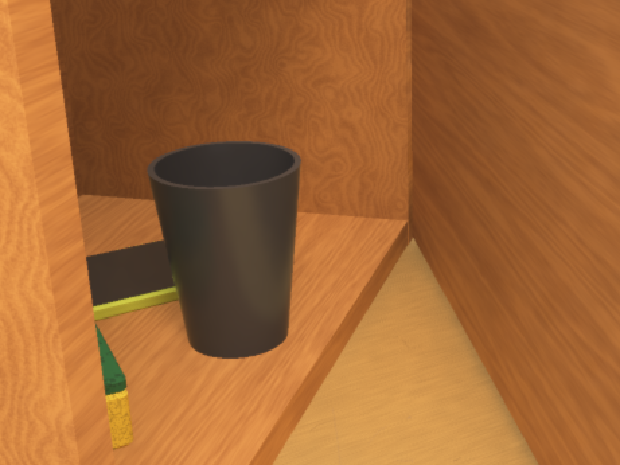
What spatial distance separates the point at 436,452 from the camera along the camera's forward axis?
0.428 meters

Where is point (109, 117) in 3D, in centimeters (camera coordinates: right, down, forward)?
(-13.1, -7.5, 67.3)

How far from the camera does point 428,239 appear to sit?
59.4 cm

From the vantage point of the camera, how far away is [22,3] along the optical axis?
23.7 cm

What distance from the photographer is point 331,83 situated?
0.614 metres

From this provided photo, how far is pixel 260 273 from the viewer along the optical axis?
462 mm

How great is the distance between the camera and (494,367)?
1.536ft

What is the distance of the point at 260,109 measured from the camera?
636 mm

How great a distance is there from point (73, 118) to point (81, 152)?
23mm

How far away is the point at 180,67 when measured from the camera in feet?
2.109

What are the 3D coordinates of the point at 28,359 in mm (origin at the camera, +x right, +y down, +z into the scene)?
(-73, 33, 270)

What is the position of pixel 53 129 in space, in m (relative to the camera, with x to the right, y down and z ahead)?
(-0.063, -0.025, 0.253)

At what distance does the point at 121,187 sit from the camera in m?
0.691
